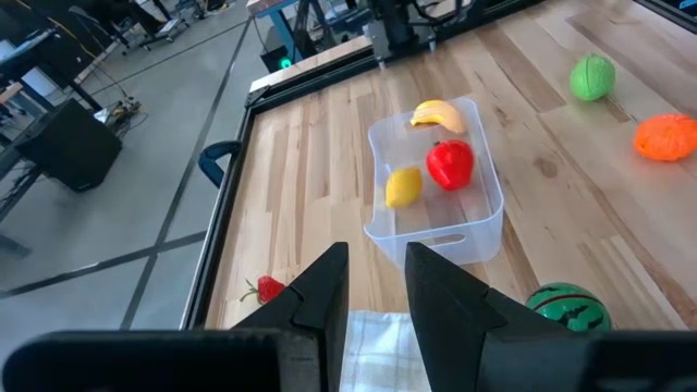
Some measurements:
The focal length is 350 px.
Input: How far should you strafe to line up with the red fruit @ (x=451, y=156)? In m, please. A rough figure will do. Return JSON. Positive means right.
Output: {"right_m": 0.11}
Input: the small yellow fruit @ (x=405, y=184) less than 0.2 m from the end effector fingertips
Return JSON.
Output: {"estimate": false}
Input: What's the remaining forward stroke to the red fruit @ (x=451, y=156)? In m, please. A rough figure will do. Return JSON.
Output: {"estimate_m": 0.34}
